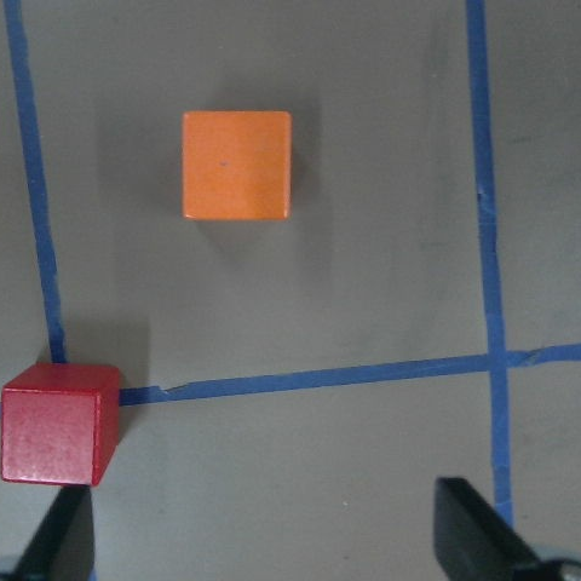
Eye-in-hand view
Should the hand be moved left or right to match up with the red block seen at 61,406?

Looks like left.

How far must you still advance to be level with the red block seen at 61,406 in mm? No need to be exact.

I'd say 109 mm.

